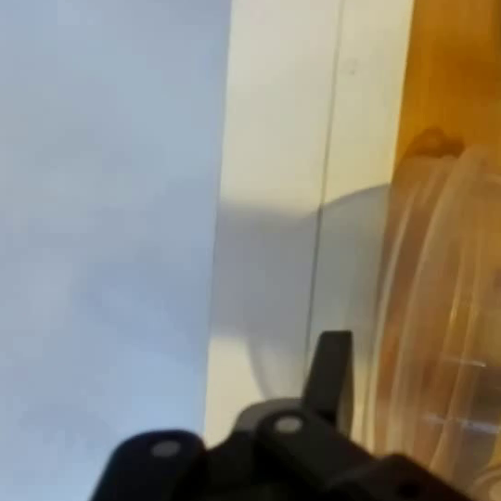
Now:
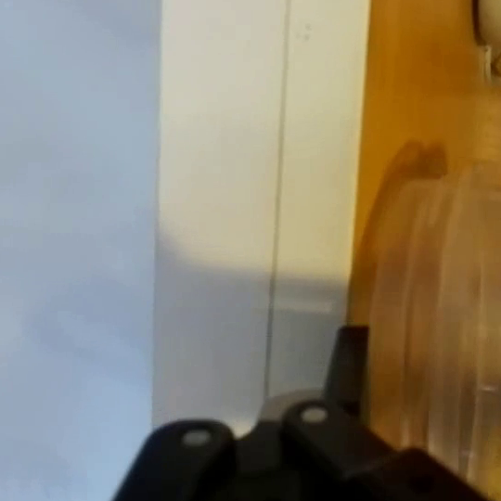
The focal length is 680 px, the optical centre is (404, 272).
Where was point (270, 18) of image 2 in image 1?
[323, 54]
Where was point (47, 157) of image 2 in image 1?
[101, 140]
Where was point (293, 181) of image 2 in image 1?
[336, 194]
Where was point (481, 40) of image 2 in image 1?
out of view
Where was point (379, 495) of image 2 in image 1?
on the gripper
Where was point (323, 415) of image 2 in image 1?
on the gripper
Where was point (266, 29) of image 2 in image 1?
[319, 64]
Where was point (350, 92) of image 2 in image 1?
[388, 121]
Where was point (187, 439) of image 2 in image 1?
on the gripper
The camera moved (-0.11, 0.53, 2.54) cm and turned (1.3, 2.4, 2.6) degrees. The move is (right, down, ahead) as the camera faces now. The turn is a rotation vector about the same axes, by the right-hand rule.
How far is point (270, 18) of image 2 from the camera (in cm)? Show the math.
Match in image 1: (323, 54)
Lens distortion: small
Corrected for the turn = (323, 54) rotated by (-1.3, -2.4, -2.6) degrees = (285, 74)
Parallax in y = 74 - 18 = 56 px
Pixels from centre = 74 - 272 = -198 px
Depth = (focal length * move down - pixels from centre * move ahead) / parallax = (680 * 0.53 - (-198) * 2.54) / 56 = (360.4 - (-502.92)) / 56 = 863.32 / 56 = 15.4 cm
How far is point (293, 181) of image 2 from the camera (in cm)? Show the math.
Match in image 1: (336, 194)
Lens distortion: small
Corrected for the turn = (336, 194) rotated by (-1.3, -2.4, -2.6) degrees = (304, 213)
Parallax in y = 213 - 181 = 32 px
Pixels from centre = 213 - 272 = -59 px
Depth = (focal length * move down - pixels from centre * move ahead) / parallax = (680 * 0.53 - (-59) * 2.54) / 32 = (360.4 - (-149.86)) / 32 = 510.26 / 32 = 15.9 cm
